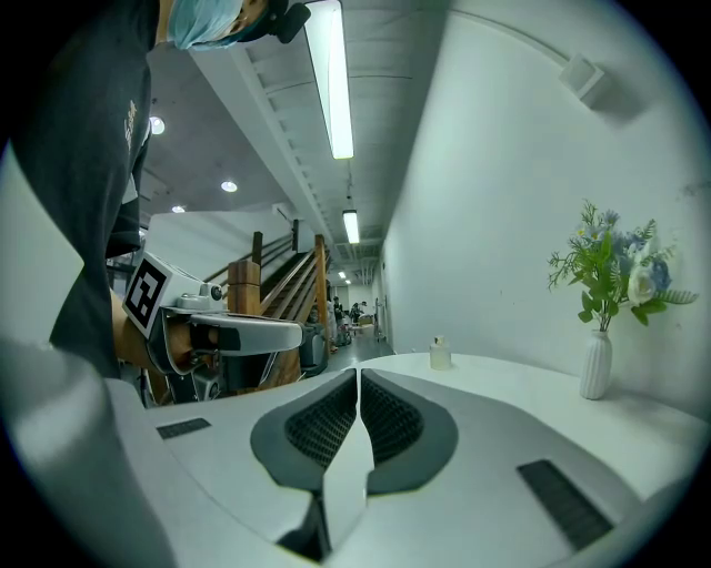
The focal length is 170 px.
deeper object, the surface at (334, 245) vs the surface at (439, 145) = The surface at (334, 245).
which nearer the surface at (231, 376) vs the surface at (286, 264) = The surface at (231, 376).
farther object (the surface at (219, 272) | the surface at (316, 144)) = The surface at (219, 272).
depth at the surface at (389, 176) = 206 centimeters.
